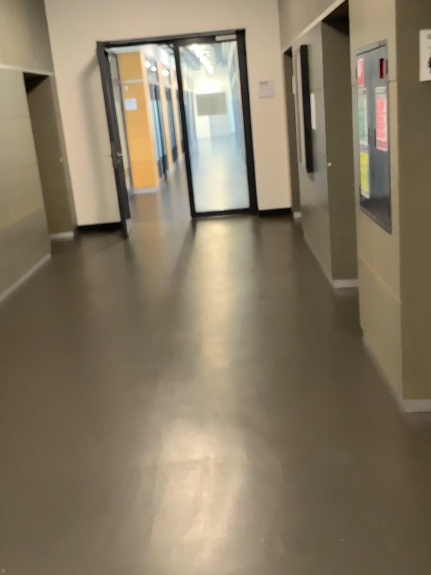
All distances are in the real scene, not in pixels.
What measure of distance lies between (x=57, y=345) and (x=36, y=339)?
0.24 m

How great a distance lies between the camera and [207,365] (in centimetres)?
392

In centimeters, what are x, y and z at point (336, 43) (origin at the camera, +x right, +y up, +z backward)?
(89, 180, -457)

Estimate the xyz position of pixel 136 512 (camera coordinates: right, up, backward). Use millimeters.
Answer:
(-316, -901, -2595)

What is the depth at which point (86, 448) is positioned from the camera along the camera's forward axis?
3.11 m

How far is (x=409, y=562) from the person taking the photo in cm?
220

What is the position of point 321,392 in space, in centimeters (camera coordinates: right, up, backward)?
(57, -56, -345)

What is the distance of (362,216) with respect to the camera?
3638 millimetres

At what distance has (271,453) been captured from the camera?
2921mm

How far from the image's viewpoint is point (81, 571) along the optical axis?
2.31m

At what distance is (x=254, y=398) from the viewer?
3454mm

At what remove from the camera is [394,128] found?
278cm

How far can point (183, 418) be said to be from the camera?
3.31m

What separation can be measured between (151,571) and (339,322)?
2565 mm

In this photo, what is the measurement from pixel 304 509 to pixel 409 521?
39 centimetres

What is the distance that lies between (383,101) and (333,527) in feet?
6.55

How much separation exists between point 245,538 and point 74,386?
1.73m

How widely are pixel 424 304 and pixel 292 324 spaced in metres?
1.55
